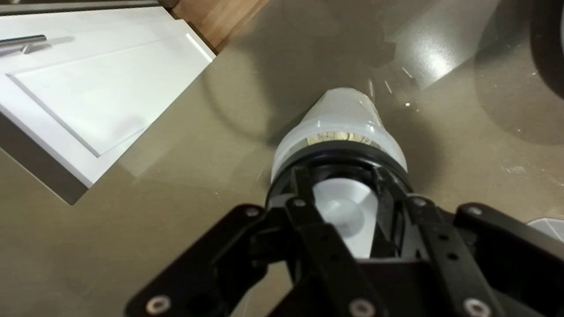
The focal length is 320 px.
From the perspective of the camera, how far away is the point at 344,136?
0.655ft

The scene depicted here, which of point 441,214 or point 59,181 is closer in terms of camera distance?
point 441,214

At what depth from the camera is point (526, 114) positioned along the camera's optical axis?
305 mm

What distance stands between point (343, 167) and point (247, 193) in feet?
0.775

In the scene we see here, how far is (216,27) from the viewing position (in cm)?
109.2

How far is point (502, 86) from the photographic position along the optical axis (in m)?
0.297

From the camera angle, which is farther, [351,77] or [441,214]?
[351,77]

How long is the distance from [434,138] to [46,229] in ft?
1.786

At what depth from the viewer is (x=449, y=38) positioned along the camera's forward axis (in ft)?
0.943

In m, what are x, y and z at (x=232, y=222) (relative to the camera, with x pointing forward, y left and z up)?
(0.113, 0.018, -0.022)

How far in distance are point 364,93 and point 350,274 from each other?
265mm

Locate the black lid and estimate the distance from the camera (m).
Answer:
[339, 151], 0.173 m

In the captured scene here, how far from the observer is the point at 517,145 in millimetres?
318

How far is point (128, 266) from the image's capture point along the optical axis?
487mm

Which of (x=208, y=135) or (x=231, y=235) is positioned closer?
(x=231, y=235)

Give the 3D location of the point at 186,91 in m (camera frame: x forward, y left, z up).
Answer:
(0.350, 0.104, 0.074)

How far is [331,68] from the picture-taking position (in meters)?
0.314

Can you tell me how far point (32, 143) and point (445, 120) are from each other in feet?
1.558
